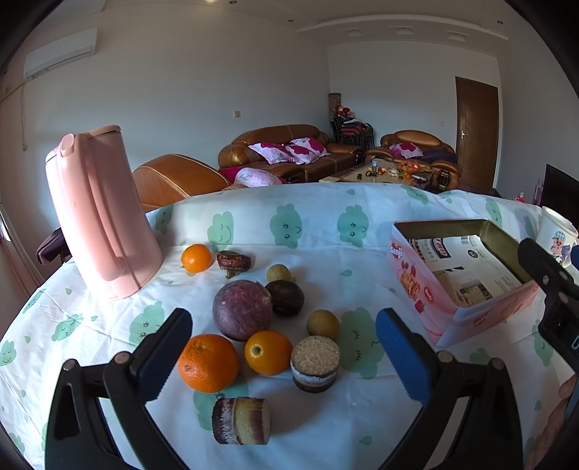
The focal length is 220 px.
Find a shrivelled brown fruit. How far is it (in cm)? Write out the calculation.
Location: (286, 294)
Endpoints: (281, 280), (292, 316)
Span in pixels = sqrt((292 - 281)^2 + (316 - 280)^2) = 38 px
Actual span ≈ 3.6 cm
Depth = focal length * actual span / span in pixels = 220 * 3.6 / 38 = 20.8 cm
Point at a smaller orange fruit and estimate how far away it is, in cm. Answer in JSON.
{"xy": [268, 350], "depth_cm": 13.7}
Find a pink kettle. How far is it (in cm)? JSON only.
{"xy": [111, 213], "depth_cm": 20.2}
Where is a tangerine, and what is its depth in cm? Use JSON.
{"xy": [208, 364], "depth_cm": 12.9}
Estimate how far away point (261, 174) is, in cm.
135.6
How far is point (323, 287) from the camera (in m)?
0.230
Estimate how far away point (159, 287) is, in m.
0.248
